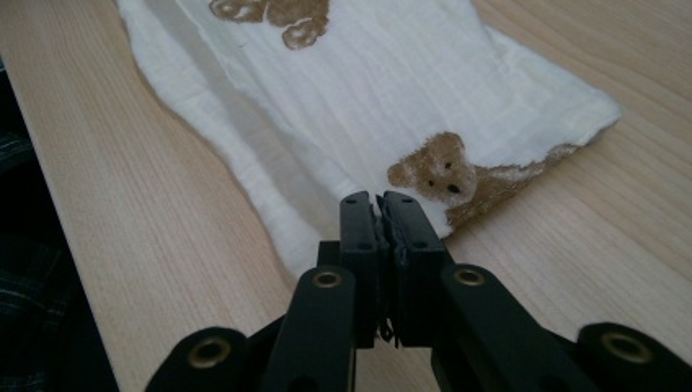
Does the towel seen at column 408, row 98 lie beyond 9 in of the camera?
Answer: Nope
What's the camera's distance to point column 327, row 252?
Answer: Point column 327, row 252 sits about 3 in away.
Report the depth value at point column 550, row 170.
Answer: It's roughly 6 in from the lens.
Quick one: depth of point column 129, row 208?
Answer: Maybe 6 in.
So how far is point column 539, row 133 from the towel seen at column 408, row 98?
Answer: They're about 2 in apart.
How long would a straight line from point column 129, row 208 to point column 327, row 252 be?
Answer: It's about 4 in.
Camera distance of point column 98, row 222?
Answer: Approximately 6 in.
